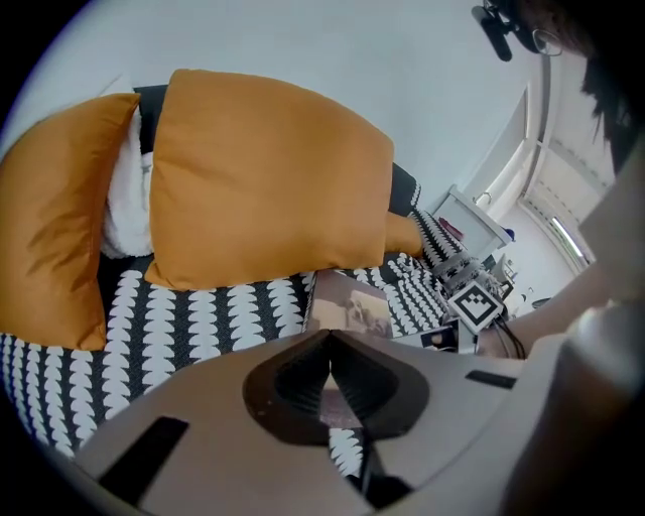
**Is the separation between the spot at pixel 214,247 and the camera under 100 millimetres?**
No

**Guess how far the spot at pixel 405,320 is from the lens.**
It's 331 millimetres away.

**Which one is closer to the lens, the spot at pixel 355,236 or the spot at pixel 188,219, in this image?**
It looks like the spot at pixel 188,219 is nearer.

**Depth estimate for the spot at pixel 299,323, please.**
It's roughly 234 millimetres from the lens.

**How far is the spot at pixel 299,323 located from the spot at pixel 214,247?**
It comes to 173 millimetres.

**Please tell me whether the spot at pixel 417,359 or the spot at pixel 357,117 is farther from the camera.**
Farther: the spot at pixel 357,117

